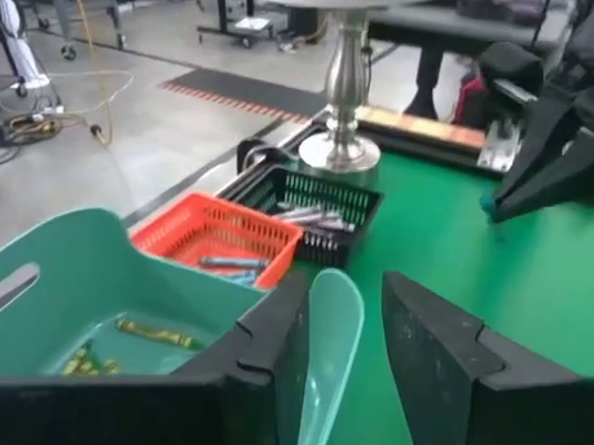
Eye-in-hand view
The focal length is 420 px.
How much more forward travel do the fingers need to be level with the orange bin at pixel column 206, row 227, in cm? 37.6cm
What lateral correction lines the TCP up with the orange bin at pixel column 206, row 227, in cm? left by 13.6cm
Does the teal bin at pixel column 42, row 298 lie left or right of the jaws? left
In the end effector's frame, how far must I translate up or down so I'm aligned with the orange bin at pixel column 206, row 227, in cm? down by 13.1cm
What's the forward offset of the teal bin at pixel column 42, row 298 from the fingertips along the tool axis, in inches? 8.1in
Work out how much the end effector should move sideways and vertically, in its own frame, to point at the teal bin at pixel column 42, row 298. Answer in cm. left by 23.4cm, then down by 12.8cm
